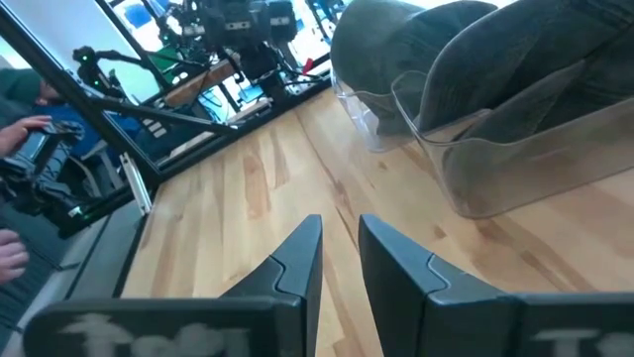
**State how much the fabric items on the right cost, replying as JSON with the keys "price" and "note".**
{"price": null, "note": "The price can't be told from the photo."}

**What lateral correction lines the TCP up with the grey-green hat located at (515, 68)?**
right by 14.6 cm

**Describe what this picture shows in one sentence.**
A gripper's dark jaws point over a wooden tabletop with clear containers holding dark grey-green fabric items, while robotic equipment and a person's hands appear in the background.

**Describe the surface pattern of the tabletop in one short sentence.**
It has light wood grain in strips of varying tan and brown tones.

